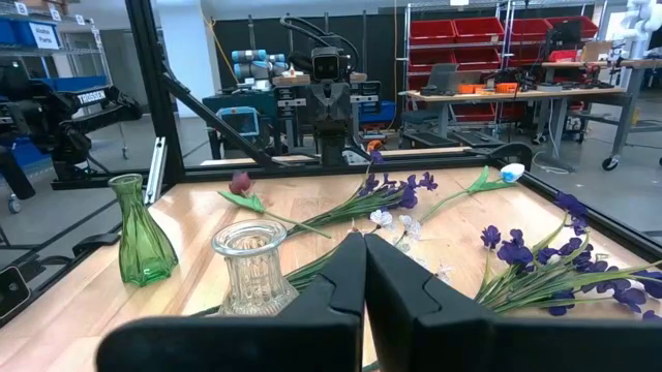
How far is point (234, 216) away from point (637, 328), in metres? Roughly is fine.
0.58

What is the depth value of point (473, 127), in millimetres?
3581

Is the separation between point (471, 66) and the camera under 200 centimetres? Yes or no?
No.

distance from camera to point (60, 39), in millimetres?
3858

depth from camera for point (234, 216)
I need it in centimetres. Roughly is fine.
57

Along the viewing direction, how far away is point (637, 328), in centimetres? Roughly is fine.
3

